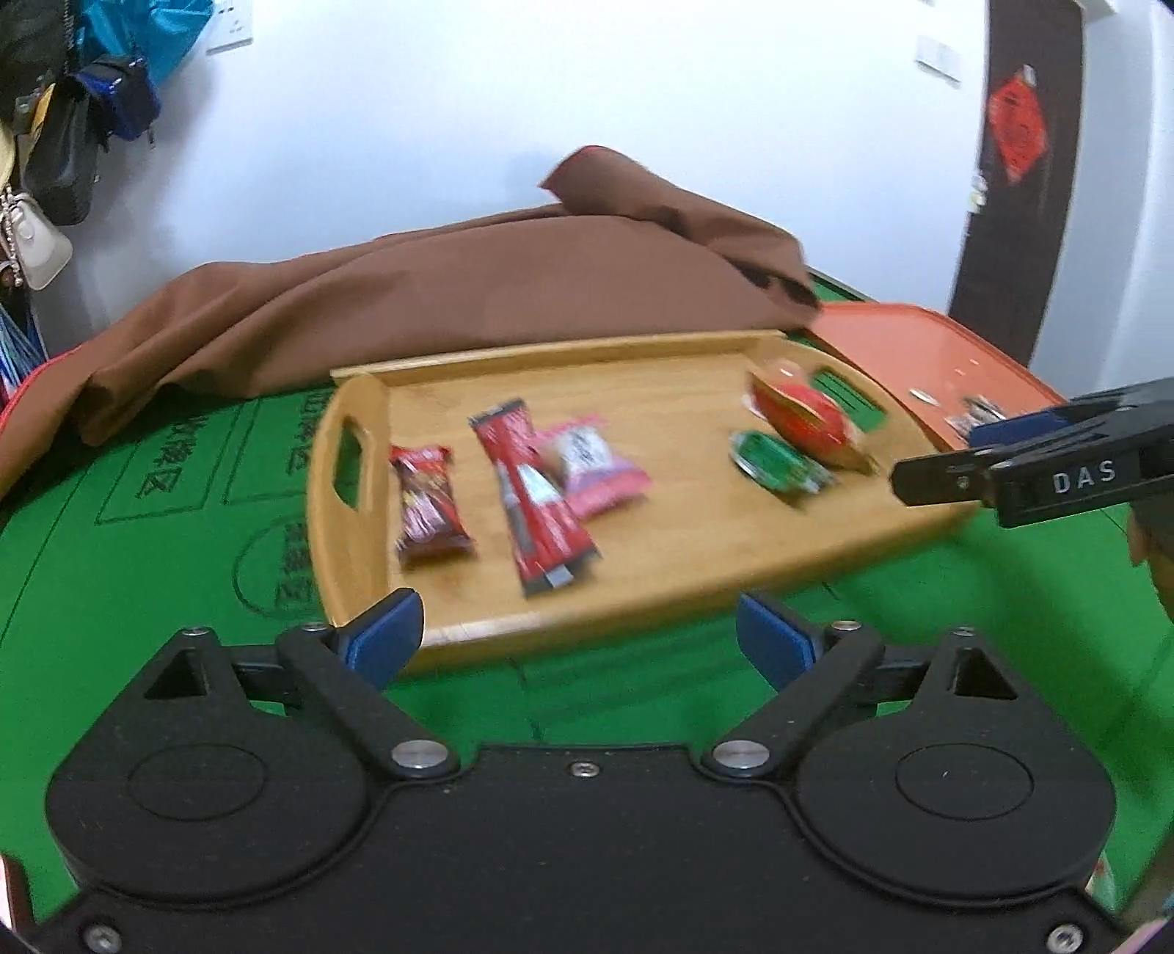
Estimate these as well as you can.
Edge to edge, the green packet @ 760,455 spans 0.028 m.
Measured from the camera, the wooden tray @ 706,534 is 0.271 m away.
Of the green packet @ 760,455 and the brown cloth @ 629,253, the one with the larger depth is the brown cloth.
